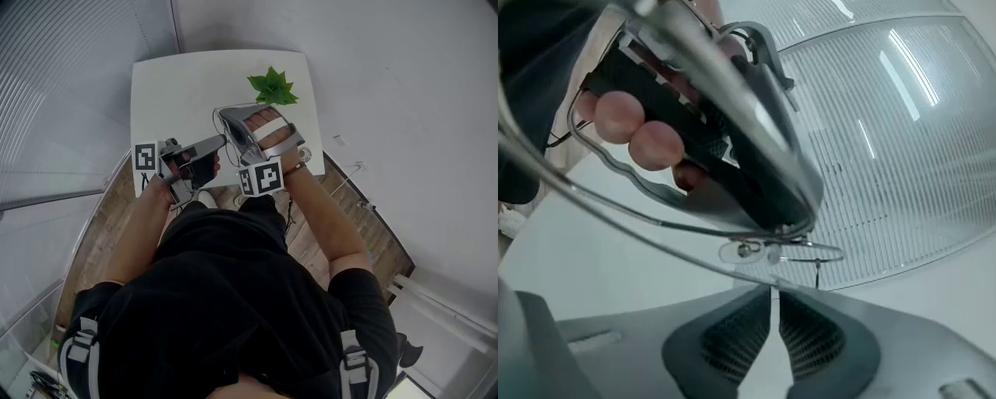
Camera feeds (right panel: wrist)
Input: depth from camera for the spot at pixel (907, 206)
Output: Roughly 43.7 cm
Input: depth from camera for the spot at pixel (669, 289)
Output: Roughly 34.4 cm
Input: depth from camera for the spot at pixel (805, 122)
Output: Roughly 58.3 cm
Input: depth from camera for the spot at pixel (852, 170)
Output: Roughly 52.0 cm
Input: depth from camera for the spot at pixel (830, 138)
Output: Roughly 54.7 cm
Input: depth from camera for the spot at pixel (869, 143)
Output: Roughly 49.0 cm
